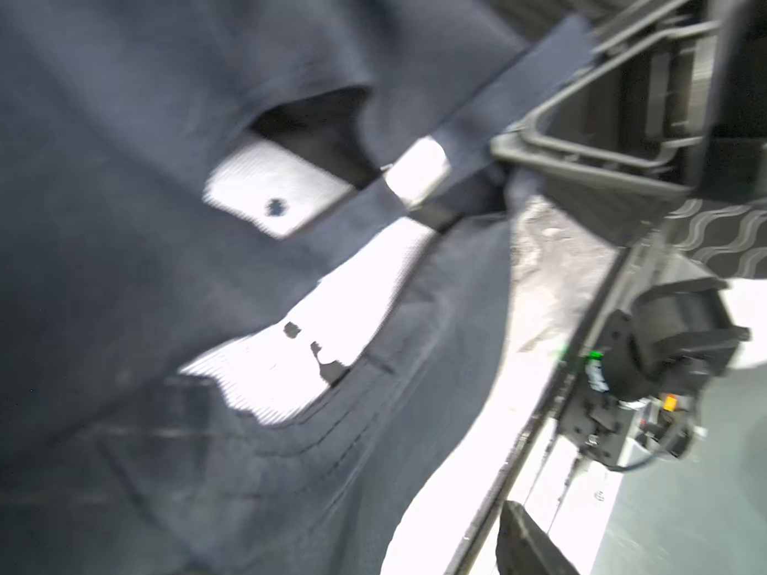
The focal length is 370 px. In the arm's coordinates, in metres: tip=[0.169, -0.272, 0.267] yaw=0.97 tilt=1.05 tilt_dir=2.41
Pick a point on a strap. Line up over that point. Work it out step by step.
Strap: at (503, 97)
Spot straight below the gripper: (329, 553)
Gap right in the image ≈ 0.033 m
Gap up in the image ≈ 0.127 m
Image right, in the arm's axes = (cos(yaw), sin(yaw)) = (cos(0.97), sin(0.97)) = (0.565, 0.825)
Image up, in the arm's axes = (-sin(yaw), cos(yaw)) = (-0.825, 0.565)
Move = gap right × image right + gap up × image up = 0.033 × (0.565, 0.825) + 0.127 × (-0.825, 0.565) = (-0.086, 0.099) m
Target = tip + move = (0.169, -0.272) + (-0.086, 0.099) = (0.083, -0.173) m
Length of the move = √((-0.086)² + 0.099²) = 0.131 m
Lined up already (within 0.02 m)? 0.131 ≥ 0.02, so no
